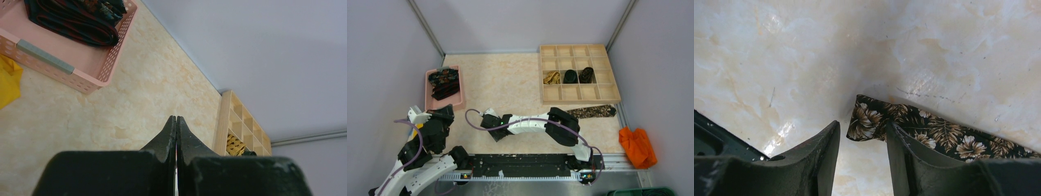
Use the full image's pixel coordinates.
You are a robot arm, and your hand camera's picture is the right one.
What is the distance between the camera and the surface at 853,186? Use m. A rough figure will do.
0.19 meters
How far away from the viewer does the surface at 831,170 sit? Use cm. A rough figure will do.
11 centimeters
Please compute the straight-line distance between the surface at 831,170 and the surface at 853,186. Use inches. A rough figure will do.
4 inches
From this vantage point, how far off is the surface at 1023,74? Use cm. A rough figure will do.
13 centimeters
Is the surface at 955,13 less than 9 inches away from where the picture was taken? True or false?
True
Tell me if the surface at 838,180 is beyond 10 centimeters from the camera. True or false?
True
